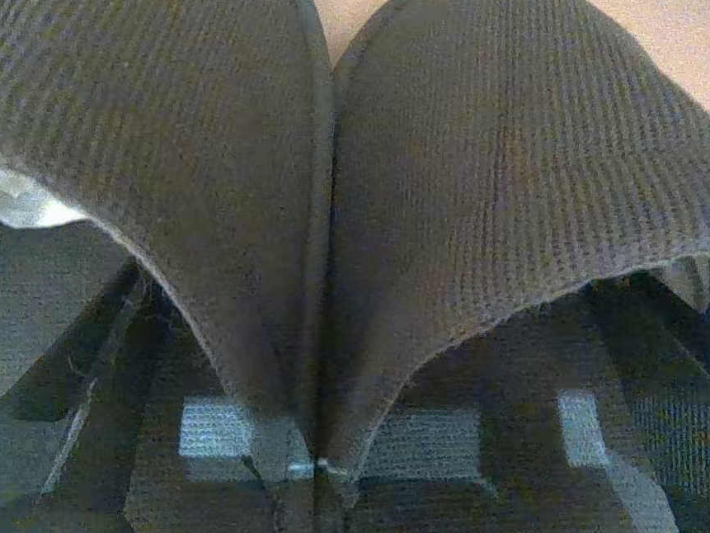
Q1. Find the distance between pixel 572,328 and the camera. Round it. Say it as you would aloud.
A1. Thirteen centimetres

Q2. How far into the scene is pixel 28,272, counting from the camera? Round it. Say it as you would aloud.
A2. Twelve centimetres

Q3. Please report the distance between the lens and pixel 425,489. Round it. Say it as you would aloud.
A3. Twelve centimetres

Q4. What depth does the camera see pixel 416,429 at? Round it. Say it as you would aloud.
A4. Twelve centimetres

Q5. Less than 20 centimetres from the camera: is that where pixel 416,502 is? Reply YES or NO.
A5. YES

Q6. Report the depth value at pixel 580,400. Round it. Say it as you would aloud.
A6. Thirteen centimetres

Q7. Estimate the camera's range to pixel 500,507. Round it. Say it as you would aloud.
A7. Twelve centimetres

